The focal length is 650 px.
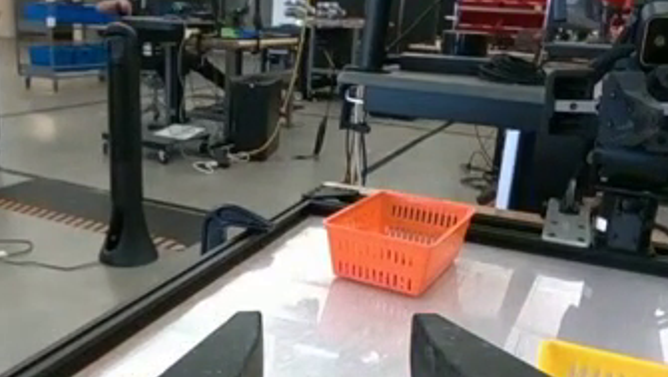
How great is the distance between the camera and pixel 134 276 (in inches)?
108.93

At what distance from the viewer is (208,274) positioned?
23.73 inches

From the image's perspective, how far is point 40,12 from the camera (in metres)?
5.39

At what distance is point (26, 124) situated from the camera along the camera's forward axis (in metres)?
5.43

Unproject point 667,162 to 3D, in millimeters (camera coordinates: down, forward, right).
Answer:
(-25, 673, 330)

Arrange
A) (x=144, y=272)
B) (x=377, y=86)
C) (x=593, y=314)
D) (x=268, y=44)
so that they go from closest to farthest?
(x=593, y=314)
(x=377, y=86)
(x=144, y=272)
(x=268, y=44)

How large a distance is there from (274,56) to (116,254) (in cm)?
349.6

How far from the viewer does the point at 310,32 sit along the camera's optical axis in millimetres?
5649

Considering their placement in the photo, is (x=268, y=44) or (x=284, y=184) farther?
(x=268, y=44)

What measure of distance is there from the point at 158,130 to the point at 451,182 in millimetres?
2467

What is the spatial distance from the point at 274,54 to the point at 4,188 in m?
2.92

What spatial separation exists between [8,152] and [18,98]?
1.42 metres

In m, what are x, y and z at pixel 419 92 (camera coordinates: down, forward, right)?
(-0.165, 1.151, 0.146)

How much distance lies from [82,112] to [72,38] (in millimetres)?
695

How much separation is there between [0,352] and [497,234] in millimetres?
1886

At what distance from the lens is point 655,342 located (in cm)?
55.4

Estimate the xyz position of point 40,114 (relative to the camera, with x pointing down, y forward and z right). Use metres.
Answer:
(-0.686, 5.832, -2.724)

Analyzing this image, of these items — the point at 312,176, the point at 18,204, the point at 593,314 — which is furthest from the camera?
the point at 312,176

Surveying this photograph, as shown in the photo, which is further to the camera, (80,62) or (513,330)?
(80,62)

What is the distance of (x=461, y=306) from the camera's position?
1.948ft

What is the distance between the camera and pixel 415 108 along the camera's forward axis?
3.806 feet

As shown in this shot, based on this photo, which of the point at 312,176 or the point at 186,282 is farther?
the point at 312,176

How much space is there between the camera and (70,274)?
2.73 metres
